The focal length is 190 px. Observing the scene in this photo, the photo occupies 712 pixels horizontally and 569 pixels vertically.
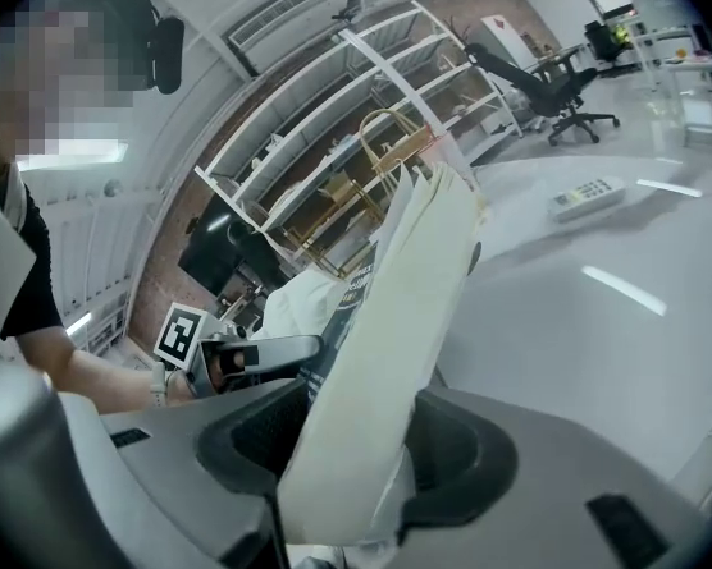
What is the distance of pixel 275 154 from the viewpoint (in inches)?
65.85

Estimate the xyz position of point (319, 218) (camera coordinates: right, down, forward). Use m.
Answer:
(-0.466, -0.854, 2.385)

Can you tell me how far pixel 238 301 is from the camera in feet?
8.656

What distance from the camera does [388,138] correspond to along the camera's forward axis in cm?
197.2

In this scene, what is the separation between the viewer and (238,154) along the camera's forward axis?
1.791 metres

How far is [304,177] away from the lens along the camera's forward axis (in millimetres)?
2189

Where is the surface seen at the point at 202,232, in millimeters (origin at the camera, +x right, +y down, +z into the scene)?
(-1902, -664, 2006)

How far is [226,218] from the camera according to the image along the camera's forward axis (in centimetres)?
195.4

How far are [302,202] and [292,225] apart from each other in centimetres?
32.8

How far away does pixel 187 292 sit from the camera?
2.710 m

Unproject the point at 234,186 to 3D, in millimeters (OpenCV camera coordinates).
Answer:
(-1598, -1313, 2169)

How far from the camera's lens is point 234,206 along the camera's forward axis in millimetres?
1851

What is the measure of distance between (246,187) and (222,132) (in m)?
1.161

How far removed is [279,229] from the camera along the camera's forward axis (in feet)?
7.740

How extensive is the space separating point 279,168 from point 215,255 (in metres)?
1.342
